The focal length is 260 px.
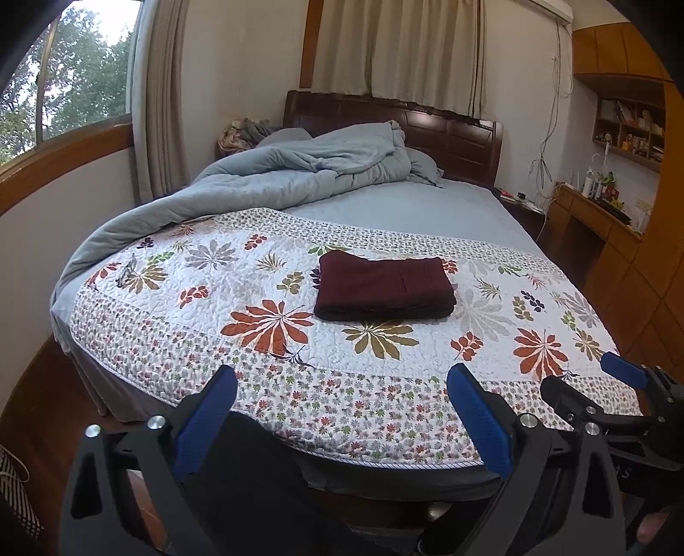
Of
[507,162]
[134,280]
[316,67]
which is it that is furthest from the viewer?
[507,162]

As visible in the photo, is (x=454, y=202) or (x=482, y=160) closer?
(x=454, y=202)

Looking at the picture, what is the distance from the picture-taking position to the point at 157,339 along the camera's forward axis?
42.3cm

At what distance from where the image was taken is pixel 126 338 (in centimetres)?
41.1

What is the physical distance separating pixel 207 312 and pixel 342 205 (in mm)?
814

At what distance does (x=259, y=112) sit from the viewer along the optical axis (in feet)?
6.054

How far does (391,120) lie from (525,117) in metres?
1.261

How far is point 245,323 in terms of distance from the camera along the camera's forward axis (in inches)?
19.28

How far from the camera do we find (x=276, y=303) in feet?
1.820

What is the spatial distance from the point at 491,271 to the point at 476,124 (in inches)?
65.32

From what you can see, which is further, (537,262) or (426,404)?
(537,262)

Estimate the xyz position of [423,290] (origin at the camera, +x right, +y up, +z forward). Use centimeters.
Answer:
(17.5, 0.2, 54.5)

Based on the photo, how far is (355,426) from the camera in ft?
1.183

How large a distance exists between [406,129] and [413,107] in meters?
0.208

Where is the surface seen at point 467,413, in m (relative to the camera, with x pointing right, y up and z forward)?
(0.054, -0.052, 0.094)

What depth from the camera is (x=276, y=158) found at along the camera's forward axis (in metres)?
1.151

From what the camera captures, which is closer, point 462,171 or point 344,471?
point 344,471

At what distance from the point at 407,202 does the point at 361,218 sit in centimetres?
33.9

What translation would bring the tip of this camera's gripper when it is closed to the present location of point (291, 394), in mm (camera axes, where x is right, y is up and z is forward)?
(-79, -130, 265)

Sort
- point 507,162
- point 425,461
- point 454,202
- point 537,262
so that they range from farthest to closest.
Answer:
1. point 507,162
2. point 454,202
3. point 537,262
4. point 425,461

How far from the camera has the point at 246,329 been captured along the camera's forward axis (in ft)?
1.570

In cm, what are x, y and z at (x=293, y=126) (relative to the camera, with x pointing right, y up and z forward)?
(-39.6, 136.6, 184.6)

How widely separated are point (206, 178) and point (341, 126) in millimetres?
1276

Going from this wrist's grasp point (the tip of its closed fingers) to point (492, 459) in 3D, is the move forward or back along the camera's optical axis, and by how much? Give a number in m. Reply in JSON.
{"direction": "back", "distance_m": 0.063}

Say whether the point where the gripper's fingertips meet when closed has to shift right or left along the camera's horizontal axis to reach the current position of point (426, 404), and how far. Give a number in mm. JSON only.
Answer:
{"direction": "right", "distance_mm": 140}

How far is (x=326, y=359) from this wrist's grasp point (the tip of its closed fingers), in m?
0.330

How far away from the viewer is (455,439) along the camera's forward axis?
13.40 inches
